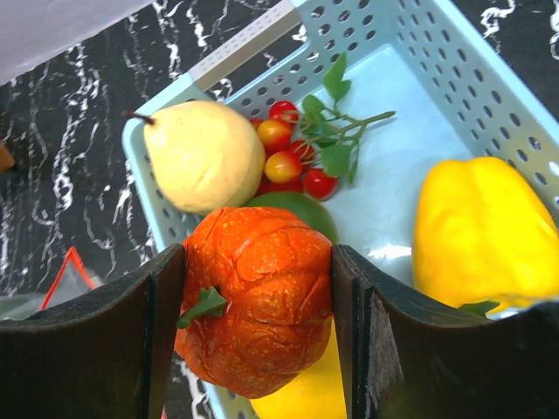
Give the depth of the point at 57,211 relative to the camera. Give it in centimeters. 36.8 cm
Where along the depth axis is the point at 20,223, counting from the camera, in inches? 15.2 in
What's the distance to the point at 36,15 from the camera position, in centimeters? 37.9 cm
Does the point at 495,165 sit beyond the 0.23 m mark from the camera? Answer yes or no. no
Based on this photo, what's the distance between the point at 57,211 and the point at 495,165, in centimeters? 40.3 cm
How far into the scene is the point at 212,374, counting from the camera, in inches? 5.1 in
